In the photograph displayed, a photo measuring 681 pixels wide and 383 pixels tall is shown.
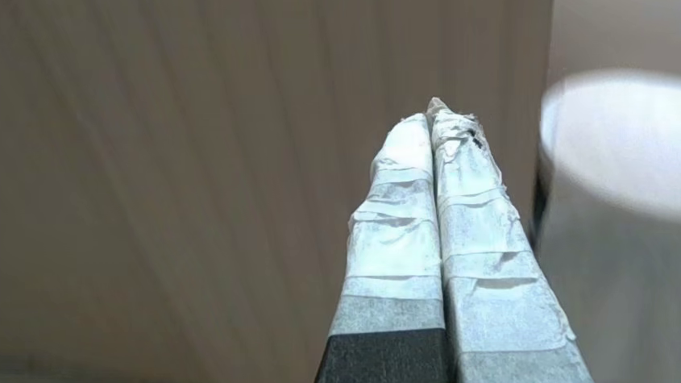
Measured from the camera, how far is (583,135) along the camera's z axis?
58.1cm

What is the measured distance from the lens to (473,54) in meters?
0.399

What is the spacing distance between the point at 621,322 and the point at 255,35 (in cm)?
49.8

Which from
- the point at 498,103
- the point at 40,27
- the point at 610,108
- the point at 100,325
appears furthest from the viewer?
the point at 100,325

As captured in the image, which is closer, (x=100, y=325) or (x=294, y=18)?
(x=294, y=18)

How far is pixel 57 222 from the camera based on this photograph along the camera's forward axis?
71.0 cm

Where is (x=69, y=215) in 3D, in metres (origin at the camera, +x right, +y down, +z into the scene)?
(-0.343, 0.029, 0.692)

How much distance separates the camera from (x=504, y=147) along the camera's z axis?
0.447 metres

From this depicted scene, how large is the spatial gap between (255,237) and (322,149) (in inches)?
6.68

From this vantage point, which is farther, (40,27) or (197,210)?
(197,210)

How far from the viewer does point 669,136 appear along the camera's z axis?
0.570 metres

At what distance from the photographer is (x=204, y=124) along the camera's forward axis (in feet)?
1.725

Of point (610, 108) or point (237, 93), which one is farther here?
point (610, 108)

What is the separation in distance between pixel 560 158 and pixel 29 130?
0.592 m

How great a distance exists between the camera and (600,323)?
0.576 m

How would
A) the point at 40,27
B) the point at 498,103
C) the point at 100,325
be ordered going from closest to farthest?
1. the point at 498,103
2. the point at 40,27
3. the point at 100,325

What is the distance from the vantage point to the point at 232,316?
75.1 centimetres

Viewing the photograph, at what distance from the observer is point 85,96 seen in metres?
0.547

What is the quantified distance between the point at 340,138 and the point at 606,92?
387mm

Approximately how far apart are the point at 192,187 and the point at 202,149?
2.43 inches

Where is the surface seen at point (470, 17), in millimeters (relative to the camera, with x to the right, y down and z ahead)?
(99, -133, 380)

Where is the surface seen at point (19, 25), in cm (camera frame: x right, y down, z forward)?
(-30.4, -15.9, 50.7)

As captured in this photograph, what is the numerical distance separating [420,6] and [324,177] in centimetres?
20.7
